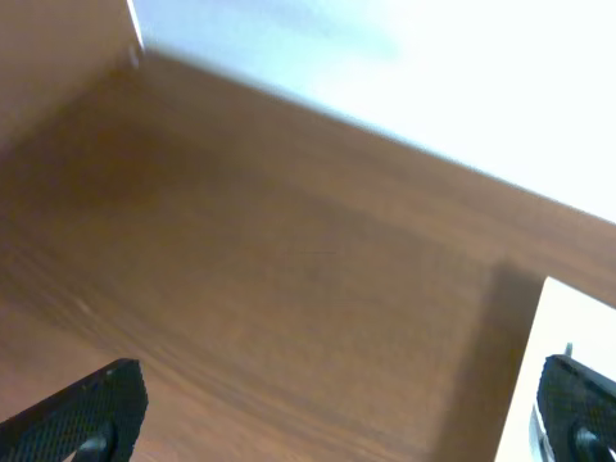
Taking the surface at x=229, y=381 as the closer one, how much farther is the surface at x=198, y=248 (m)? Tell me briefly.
That's about 0.080 metres.

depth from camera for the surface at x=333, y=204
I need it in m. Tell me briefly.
It's about 0.528 metres away.

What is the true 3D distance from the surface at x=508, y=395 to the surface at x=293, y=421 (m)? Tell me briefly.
Around 0.217 metres.

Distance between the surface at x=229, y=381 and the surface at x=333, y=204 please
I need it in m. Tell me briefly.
Somewhere around 0.240 metres.

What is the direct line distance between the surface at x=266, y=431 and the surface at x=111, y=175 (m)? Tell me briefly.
Around 0.363 metres, point to point.

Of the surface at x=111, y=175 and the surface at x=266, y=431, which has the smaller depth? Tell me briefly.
The surface at x=266, y=431 is the nearer one.

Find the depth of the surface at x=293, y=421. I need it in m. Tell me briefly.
Around 0.388 metres.

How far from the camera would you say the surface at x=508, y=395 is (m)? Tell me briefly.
Around 0.402 metres.

